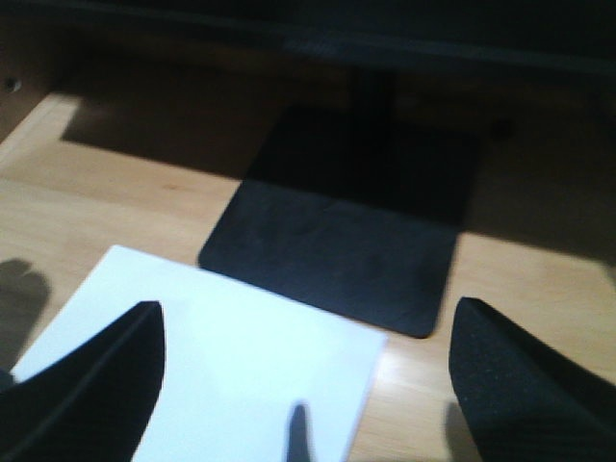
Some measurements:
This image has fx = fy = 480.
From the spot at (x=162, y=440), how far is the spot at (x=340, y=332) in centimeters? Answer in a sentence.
A straight line from the spot at (x=162, y=440) to the spot at (x=340, y=332) would be 11.7 cm long.
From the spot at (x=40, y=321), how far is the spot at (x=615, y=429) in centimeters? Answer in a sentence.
A straight line from the spot at (x=40, y=321) to the spot at (x=615, y=429) would be 34.9 cm long.
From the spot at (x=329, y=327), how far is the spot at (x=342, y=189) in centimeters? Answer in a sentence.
A straight line from the spot at (x=329, y=327) to the spot at (x=342, y=189) would be 12.6 cm long.
